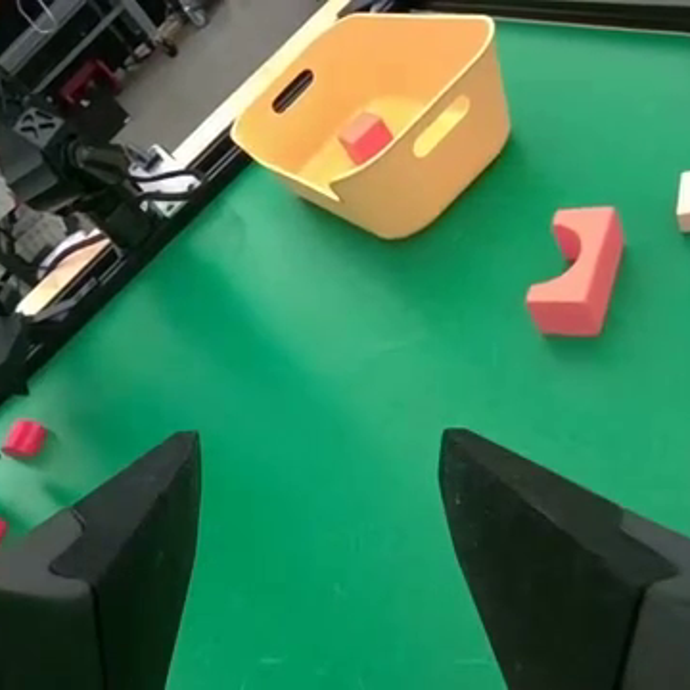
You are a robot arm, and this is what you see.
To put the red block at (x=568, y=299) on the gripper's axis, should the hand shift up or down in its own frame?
down
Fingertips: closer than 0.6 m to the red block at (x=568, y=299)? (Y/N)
Y
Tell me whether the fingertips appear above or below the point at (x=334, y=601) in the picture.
above
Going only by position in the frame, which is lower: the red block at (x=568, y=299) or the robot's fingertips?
the robot's fingertips
